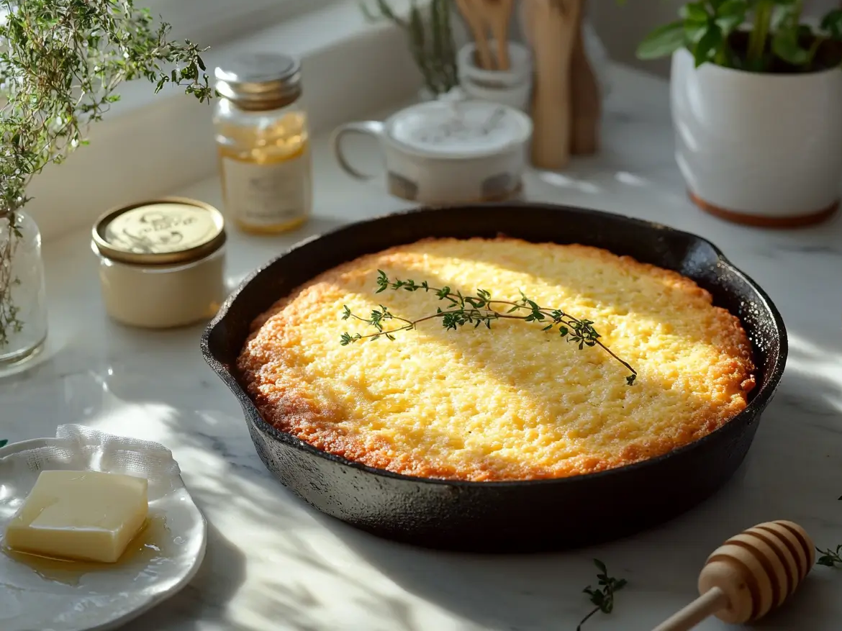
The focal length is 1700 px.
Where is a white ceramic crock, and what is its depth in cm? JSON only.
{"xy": [447, 152], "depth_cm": 99.9}
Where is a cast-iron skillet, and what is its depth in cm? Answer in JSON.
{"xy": [535, 498], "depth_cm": 74.0}
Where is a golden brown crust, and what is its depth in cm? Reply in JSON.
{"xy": [528, 423], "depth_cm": 79.4}
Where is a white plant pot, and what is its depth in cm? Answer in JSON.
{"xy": [762, 140], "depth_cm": 99.5}
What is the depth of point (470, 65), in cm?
110.2
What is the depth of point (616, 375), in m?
0.822
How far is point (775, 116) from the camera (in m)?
0.985
